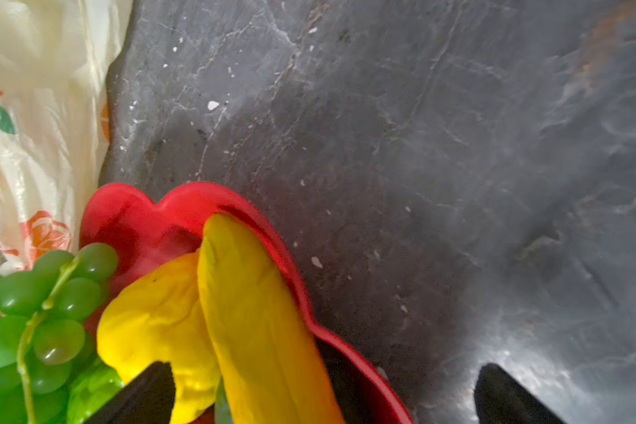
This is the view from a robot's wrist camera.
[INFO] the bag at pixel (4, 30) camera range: 19.4 centimeters
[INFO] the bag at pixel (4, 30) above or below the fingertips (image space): Above
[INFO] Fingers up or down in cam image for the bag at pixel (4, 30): Up
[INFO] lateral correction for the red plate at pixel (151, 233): Left 9.6 centimeters
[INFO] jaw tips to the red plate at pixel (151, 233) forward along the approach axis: 9.3 centimeters
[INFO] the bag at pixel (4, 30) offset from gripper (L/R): Left 19.0 centimeters
